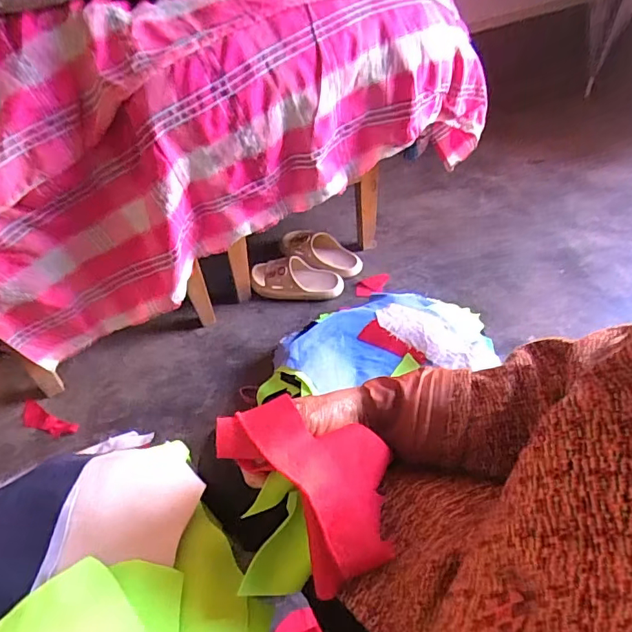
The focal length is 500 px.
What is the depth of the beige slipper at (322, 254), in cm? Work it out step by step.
Opposite edges: (285, 235), (362, 268)
Real size parallel to the image plane ≈ 20.9 cm
Size in pixels = √((362 - 285)² + (268 - 235)²) = 84 px
Distance from the camera = focal length · real size / size in pixels = 500 · 20.9 / 84 = 124.4 cm
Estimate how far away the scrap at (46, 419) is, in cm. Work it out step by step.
Opposite edges: (24, 404), (75, 433)
Real size parallel to the image plane ≈ 11.6 cm
Size in pixels = √((75 - 24)² + (433 - 404)²) = 59 px
Distance from the camera = focal length · real size / size in pixels = 500 · 11.6 / 59 = 98.3 cm
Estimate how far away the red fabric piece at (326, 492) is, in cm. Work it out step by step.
Opposite edges: (267, 403), (384, 563)
Real size parallel to the image plane ≈ 16.0 cm
Size in pixels = √((384 - 267)² + (563 - 403)²) = 198 px
Distance from the camera = focal length · real size / size in pixels = 500 · 16.0 / 198 = 40.4 cm
